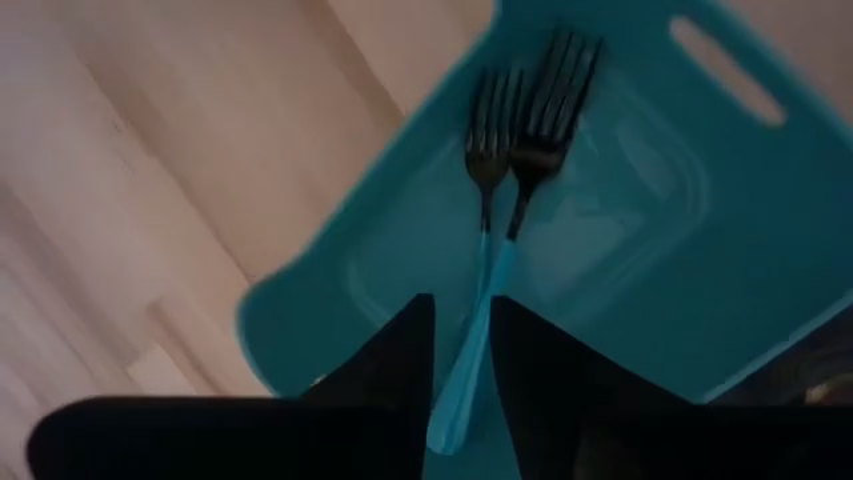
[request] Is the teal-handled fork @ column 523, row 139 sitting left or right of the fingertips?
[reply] right
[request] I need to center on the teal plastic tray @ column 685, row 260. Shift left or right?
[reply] right
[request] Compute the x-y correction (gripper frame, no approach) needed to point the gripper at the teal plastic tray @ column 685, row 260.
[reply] 0.113 m to the right, 0.023 m down
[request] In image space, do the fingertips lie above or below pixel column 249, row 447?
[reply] above
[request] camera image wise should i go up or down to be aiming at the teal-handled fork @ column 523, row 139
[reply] up
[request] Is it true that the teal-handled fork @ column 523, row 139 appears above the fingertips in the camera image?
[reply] yes
